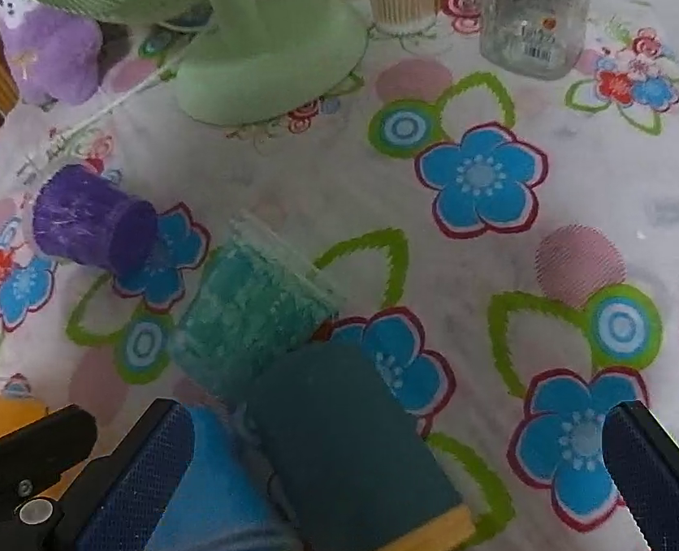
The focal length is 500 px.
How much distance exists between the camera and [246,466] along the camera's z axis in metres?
0.25

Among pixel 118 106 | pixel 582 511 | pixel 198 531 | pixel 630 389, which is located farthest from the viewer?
pixel 118 106

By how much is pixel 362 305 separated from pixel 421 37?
246mm

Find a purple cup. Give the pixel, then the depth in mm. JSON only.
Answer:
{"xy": [97, 228], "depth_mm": 290}

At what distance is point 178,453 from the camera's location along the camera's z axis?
105mm

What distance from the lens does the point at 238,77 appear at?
37.5 centimetres

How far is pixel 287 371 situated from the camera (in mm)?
219

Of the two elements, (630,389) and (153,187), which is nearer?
(630,389)

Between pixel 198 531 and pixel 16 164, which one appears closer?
pixel 198 531

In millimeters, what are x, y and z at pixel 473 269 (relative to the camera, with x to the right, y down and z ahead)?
(75, -3, 275)

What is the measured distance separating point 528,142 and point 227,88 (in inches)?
9.24

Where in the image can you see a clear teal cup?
[255, 313]

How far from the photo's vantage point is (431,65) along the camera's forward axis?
0.36 m

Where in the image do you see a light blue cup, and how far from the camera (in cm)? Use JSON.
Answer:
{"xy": [218, 508], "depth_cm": 18.6}

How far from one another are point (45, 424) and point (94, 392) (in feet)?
0.61

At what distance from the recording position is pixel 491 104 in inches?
13.05

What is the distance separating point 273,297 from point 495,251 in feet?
0.43

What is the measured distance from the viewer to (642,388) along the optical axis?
221 millimetres

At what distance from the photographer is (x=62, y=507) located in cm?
7.2

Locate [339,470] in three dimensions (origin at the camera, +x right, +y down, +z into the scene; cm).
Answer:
(-0.1, 7.8, 19.0)
